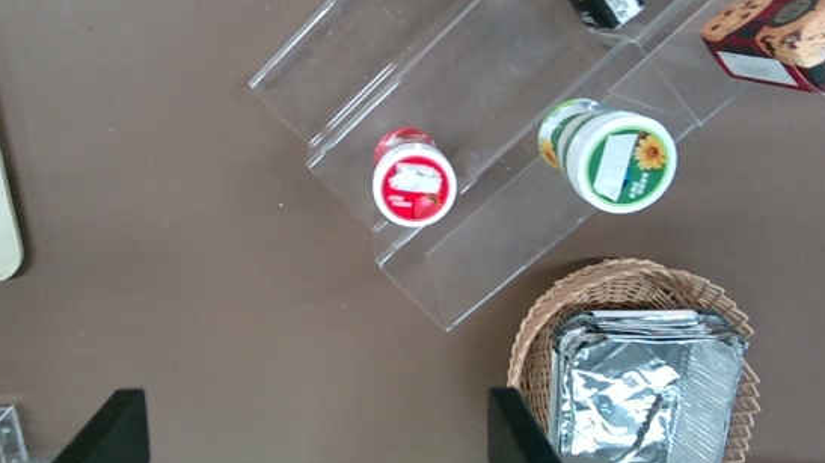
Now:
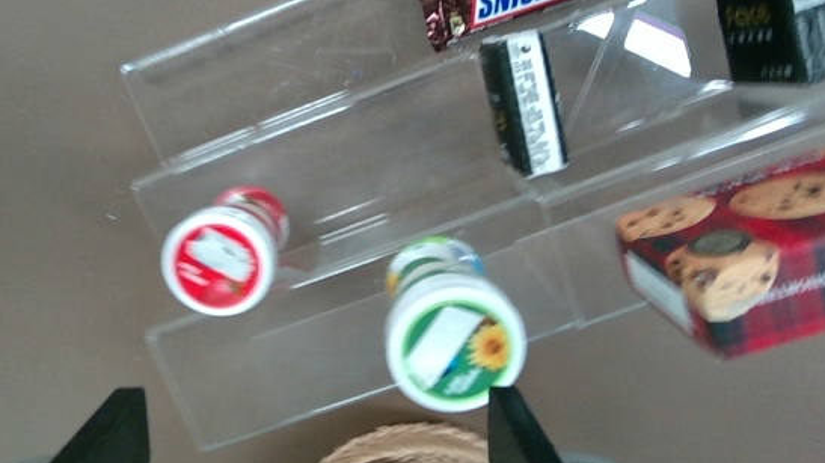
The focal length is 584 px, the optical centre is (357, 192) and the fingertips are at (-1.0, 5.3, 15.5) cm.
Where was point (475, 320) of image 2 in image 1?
[633, 137]
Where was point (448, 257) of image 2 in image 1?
[584, 109]
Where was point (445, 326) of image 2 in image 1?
[613, 151]
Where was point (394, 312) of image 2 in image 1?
[571, 157]
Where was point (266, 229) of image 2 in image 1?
[436, 149]
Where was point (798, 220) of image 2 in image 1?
out of view
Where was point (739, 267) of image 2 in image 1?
[818, 18]
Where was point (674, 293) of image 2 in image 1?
[772, 60]
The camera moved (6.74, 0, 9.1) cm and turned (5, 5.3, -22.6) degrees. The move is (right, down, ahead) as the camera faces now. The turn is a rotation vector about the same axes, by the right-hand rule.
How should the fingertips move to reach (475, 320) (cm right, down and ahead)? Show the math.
Same point in image 1: (633, 137)
Lens distortion: small
Without the rotation = (633, 137) rotated by (-5, -5.3, 22.6) degrees = (562, 284)
Parallax in x = 562 - 475 = 87 px
Pixels from centre = 562 - 357 = 205 px
Depth = (focal length * move right - pixels from centre * move ahead) / parallax = (584 * 6.74 - 205 * 9.1) / 87 = (3936.16 - 1865.5) / 87 = 2070.66 / 87 = 23.8 cm
Right of the camera = (x - centre x) * depth / focal length = (475 - 357) * 23.8 / 584 = 4.8 cm
Down from the camera = (y - centre y) * depth / focal length = (320 - 192) * 23.8 / 584 = 5.2 cm
Offset = (right, down, depth) - fingertips = (4.8, 5.2, 23.8) - (-1.0, 5.3, 15.5) = (5.8, -0.1, 8.3) cm
Would closing now pinch that exact spot? no
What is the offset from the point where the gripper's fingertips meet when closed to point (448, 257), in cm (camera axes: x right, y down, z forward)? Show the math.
Same point in image 1: (584, 109)
Lens distortion: small
Without the rotation = (584, 109) rotated by (-5, -5.3, 22.6) degrees = (529, 241)
Parallax in x = 529 - 448 = 81 px
Pixels from centre = 529 - 357 = 172 px
Depth = (focal length * move right - pixels from centre * move ahead) / parallax = (584 * 6.74 - 172 * 9.1) / 81 = (3936.16 - 1565.2) / 81 = 2370.96 / 81 = 29.3 cm
Right of the camera = (x - centre x) * depth / focal length = (448 - 357) * 29.3 / 584 = 4.6 cm
Down from the camera = (y - centre y) * depth / focal length = (257 - 192) * 29.3 / 584 = 3.3 cm
Offset = (right, down, depth) - fingertips = (4.6, 3.3, 29.3) - (-1.0, 5.3, 15.5) = (5.6, -2.0, 13.8) cm
Would closing now pinch that exact spot? no
